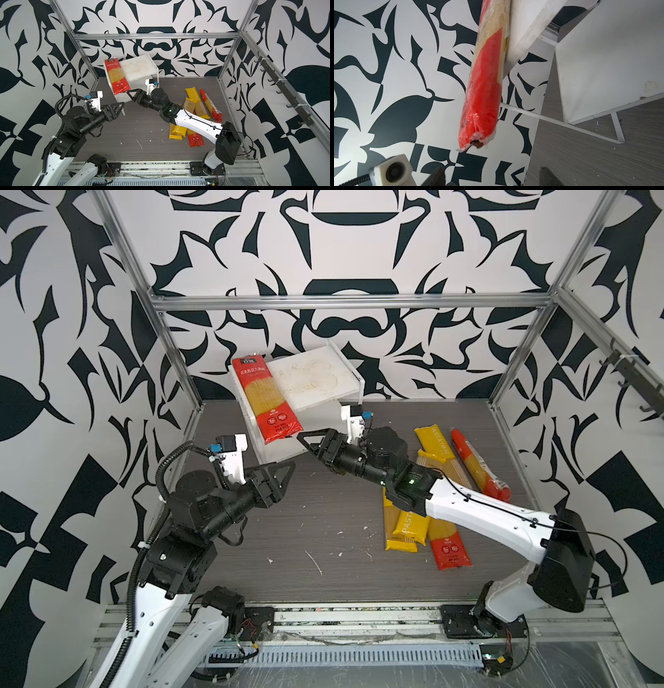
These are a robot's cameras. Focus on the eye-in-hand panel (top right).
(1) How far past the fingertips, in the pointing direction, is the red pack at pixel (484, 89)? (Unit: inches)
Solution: About 1.8 inches, forward only.
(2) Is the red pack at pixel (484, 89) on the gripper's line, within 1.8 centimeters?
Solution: No
